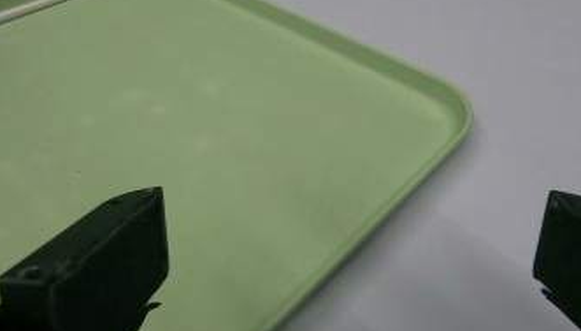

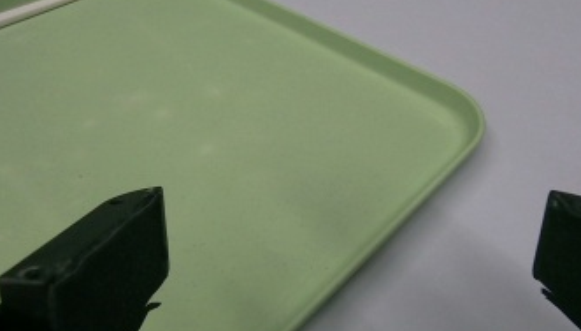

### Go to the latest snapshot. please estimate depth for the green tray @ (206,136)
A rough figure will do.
8 inches

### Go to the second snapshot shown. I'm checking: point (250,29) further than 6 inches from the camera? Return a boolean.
True

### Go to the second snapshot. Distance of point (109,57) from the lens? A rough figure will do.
11 inches

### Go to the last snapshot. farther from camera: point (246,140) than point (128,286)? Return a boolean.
True

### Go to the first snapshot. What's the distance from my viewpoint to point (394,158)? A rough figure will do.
8 inches

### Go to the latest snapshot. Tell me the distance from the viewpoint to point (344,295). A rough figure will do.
6 inches

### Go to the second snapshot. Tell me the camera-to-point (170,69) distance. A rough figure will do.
10 inches

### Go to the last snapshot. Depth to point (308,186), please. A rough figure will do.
7 inches

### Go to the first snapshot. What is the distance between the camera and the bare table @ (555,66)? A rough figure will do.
9 inches

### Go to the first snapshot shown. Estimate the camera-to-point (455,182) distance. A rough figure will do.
7 inches

